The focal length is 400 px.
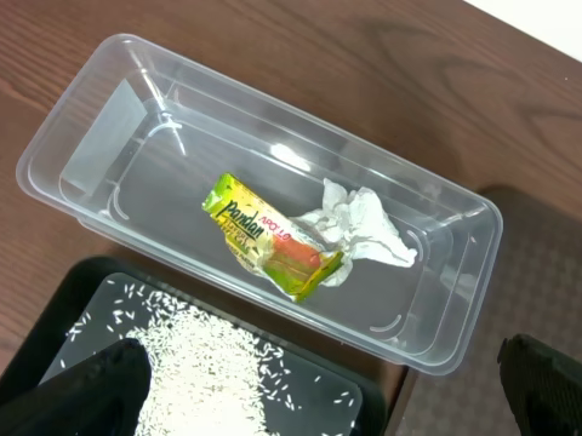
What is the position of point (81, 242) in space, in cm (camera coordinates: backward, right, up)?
(-36.1, -18.3, -2.2)

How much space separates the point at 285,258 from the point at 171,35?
0.271 metres

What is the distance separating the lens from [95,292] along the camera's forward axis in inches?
13.68

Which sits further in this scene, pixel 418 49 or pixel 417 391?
pixel 418 49

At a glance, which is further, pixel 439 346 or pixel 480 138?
pixel 480 138

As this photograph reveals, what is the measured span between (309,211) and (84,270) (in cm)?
19.8

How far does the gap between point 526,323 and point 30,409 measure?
40.9cm

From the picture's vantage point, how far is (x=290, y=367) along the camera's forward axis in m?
0.341

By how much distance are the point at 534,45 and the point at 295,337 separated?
1.434 ft

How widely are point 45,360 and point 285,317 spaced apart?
19.4 cm

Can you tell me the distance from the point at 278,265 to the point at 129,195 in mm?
155

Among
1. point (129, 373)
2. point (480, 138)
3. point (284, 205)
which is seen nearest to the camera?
point (129, 373)

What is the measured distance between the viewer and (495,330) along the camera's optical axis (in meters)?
0.360

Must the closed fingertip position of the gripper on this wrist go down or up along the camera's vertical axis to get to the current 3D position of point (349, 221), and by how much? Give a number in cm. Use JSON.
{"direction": "up", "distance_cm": 3.1}

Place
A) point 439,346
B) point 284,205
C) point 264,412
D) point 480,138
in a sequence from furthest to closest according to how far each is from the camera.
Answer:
1. point 480,138
2. point 284,205
3. point 264,412
4. point 439,346

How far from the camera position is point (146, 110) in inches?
14.48

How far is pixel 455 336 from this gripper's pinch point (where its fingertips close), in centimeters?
20.4

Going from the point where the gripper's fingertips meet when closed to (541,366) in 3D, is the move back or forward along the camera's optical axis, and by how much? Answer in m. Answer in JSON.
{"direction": "back", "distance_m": 0.019}

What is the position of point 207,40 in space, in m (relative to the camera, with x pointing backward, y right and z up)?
(-0.422, -0.087, 0.188)

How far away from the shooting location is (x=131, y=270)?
1.151 feet

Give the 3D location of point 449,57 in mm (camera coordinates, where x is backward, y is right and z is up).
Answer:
(-436, 181, 184)

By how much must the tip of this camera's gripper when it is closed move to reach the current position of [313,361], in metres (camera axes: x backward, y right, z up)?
(-0.248, 0.014, -0.092)

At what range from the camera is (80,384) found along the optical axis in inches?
2.90

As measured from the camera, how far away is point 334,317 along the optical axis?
13.88 inches

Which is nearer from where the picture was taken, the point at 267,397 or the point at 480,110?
the point at 267,397

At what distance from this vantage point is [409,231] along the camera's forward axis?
0.371 m

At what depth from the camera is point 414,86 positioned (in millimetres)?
423
